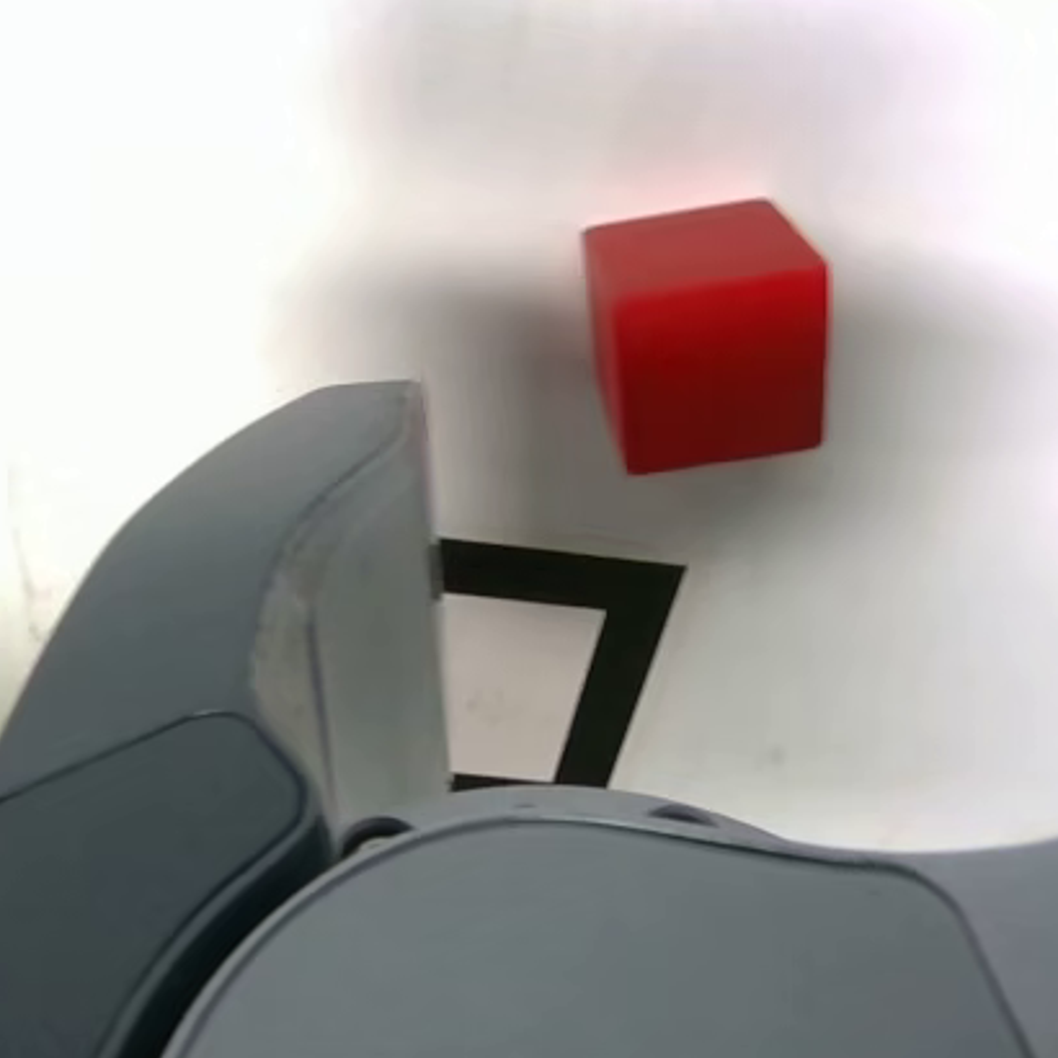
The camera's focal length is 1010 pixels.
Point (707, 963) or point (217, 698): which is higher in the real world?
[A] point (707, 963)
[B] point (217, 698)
[A]
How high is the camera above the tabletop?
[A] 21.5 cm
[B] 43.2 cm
[A]
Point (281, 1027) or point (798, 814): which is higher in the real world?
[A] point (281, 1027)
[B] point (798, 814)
[A]
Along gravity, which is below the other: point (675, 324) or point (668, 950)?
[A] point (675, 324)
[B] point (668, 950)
[A]
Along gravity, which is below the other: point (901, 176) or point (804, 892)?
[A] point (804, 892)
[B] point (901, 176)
[B]
